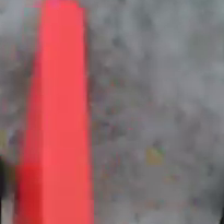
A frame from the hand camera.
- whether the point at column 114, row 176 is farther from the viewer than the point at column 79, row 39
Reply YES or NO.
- YES
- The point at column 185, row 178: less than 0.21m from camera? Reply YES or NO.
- YES
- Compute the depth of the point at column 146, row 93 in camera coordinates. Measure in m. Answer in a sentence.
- The depth is 0.117m.
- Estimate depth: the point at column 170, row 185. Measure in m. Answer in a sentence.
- It's roughly 0.126m from the lens.
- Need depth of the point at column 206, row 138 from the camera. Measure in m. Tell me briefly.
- Roughly 0.124m.
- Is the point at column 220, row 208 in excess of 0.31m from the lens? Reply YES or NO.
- NO
